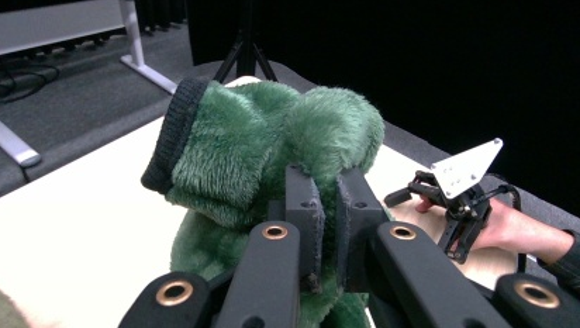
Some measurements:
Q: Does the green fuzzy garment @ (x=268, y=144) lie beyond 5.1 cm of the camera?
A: yes
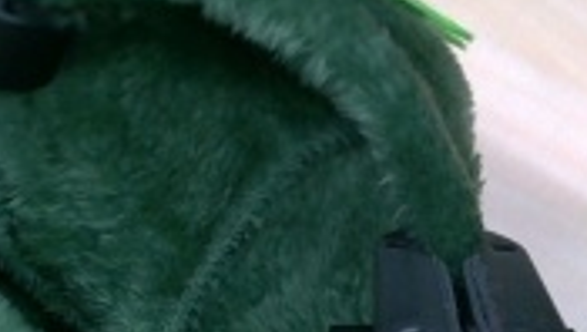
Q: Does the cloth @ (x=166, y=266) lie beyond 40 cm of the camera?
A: no
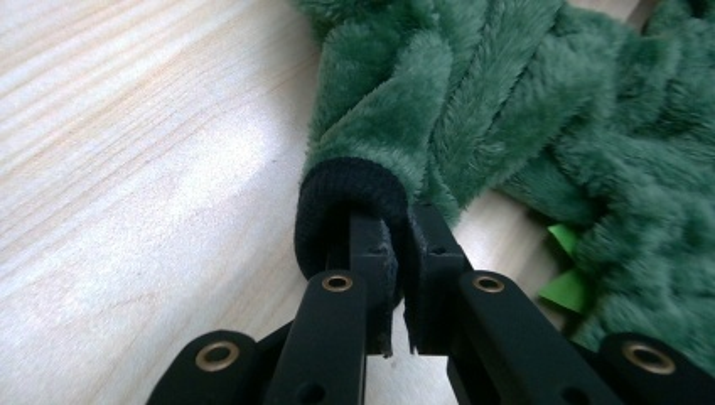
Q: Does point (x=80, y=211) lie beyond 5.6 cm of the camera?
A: yes
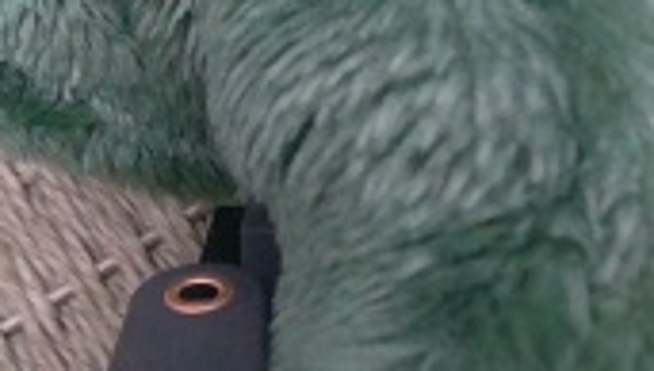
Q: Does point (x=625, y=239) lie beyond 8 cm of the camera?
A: no
